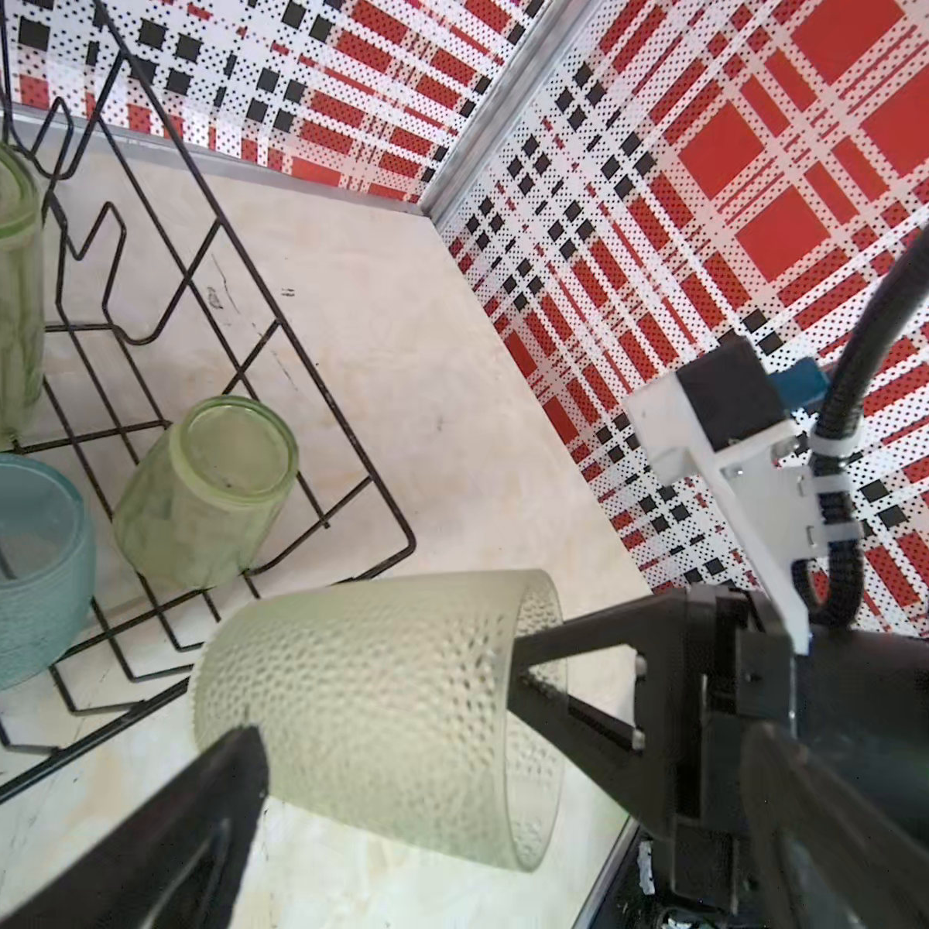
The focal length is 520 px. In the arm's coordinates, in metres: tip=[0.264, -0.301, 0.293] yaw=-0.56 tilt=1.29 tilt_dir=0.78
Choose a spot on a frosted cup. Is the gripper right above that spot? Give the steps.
Frosted cup: pixel (365, 672)
Spot straight below the gripper: (141, 902)
Error right in the image ~ 0.002 m
Error up in the image ~ 0.038 m
Image right, in the arm's axes = (cos(yaw), sin(yaw)) = (cos(-0.56), sin(-0.56)) = (0.847, -0.531)
Image up, in the arm's axes = (-sin(yaw), cos(yaw)) = (0.531, 0.847)
Move = error right * image right + error up * image up = 0.002 * (0.847, -0.531) + 0.038 * (0.531, 0.847) = (0.022, 0.031) m
New position = tip + move = (0.264, -0.301) + (0.022, 0.031) = (0.286, -0.270) m
Distance to move = sqrt(0.022**2 + 0.031**2) = 0.038 m
Lined up (within 0.02 m)? 0.038 >= 0.02, so no
